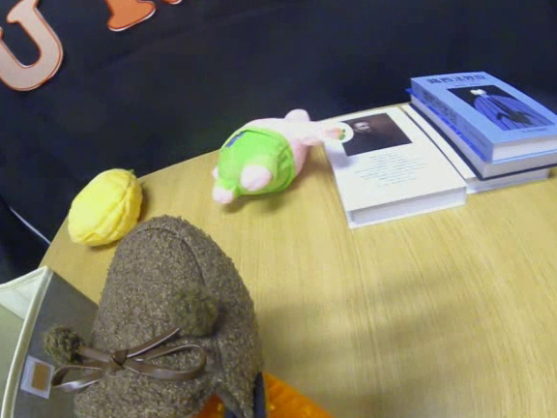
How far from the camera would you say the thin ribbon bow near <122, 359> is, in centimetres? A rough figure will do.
That's 10 centimetres.
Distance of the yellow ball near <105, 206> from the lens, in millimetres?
Estimated at 508 millimetres.
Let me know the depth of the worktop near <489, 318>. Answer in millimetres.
I'd say 244 millimetres.
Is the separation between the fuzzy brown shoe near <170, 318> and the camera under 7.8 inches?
yes
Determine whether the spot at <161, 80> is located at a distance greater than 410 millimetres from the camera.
yes
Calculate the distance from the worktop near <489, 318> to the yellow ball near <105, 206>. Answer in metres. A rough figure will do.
The distance is about 0.60 metres.
